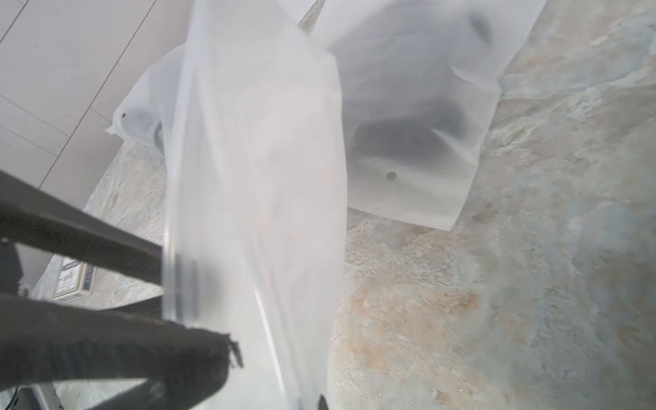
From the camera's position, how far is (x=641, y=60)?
0.236 m

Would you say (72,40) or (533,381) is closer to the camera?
(533,381)

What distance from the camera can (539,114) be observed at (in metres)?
0.247

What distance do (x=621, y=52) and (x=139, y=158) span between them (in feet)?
1.859

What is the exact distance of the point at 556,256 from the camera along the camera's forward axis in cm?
20.4

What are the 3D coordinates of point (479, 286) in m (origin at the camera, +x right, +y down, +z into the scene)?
(0.105, 0.054, 0.213)

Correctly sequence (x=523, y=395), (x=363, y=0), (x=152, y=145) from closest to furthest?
(x=523, y=395) → (x=363, y=0) → (x=152, y=145)

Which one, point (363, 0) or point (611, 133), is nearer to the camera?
point (611, 133)

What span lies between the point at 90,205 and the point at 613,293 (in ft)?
2.146

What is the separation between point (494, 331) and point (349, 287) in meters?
0.106

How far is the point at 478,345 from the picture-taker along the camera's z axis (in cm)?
19.8

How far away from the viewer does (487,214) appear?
23.1cm

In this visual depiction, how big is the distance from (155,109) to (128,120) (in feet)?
0.202

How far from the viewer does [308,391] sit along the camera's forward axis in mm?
82

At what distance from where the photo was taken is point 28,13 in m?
0.446

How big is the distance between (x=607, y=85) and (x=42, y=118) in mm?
716

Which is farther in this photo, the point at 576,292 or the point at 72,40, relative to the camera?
the point at 72,40

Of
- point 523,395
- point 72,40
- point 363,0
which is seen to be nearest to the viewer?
point 523,395

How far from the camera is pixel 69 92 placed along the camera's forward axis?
50.1cm

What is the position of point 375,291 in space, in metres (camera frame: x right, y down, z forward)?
(0.038, 0.066, 0.238)

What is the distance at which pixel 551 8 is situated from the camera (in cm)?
28.0

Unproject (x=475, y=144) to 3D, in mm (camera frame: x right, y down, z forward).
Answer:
(116, -43, 254)

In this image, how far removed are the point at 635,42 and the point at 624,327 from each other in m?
0.190
